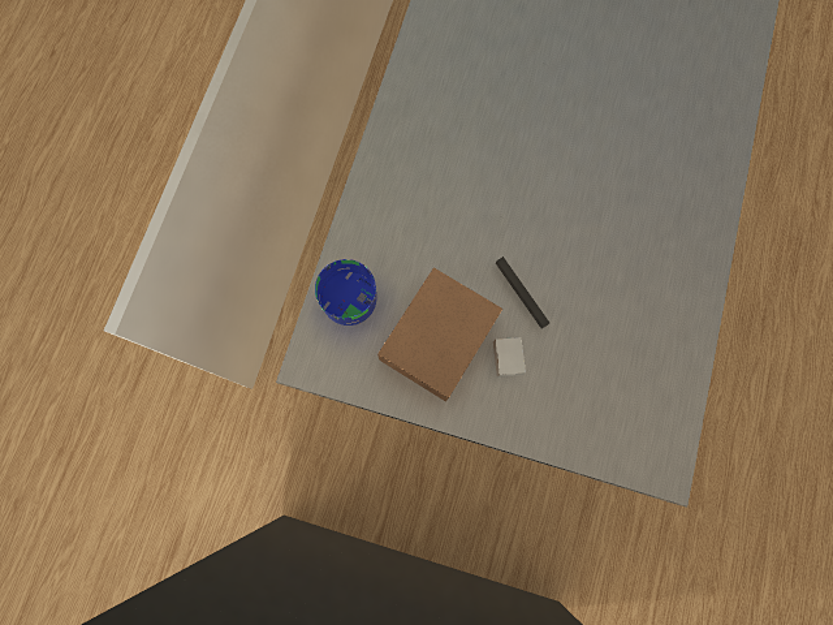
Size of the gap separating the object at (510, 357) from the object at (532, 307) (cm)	5.3
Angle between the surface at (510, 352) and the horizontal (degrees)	0
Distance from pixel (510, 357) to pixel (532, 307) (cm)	11.5
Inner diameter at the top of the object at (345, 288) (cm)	11.4
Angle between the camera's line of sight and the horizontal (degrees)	77
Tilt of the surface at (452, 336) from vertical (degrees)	90
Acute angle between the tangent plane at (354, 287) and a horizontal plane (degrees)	0
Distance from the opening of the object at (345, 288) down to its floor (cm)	7.5
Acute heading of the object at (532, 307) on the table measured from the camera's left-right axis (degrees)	57
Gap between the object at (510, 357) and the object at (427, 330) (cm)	1.9
